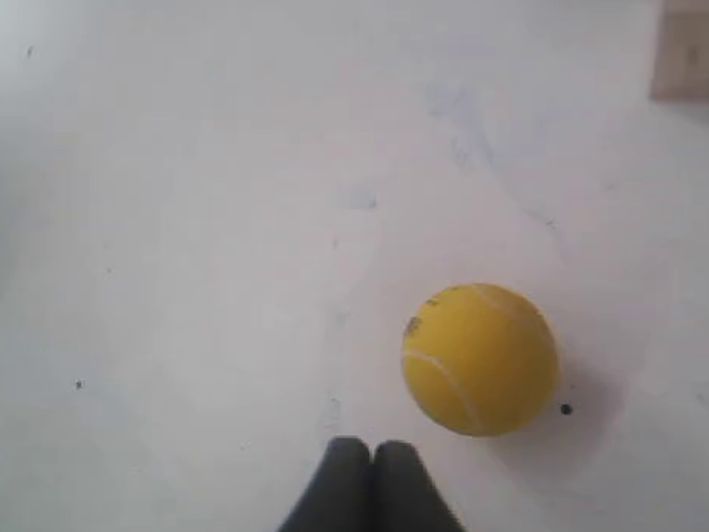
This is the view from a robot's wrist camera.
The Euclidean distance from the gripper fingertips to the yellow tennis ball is 0.151 meters.
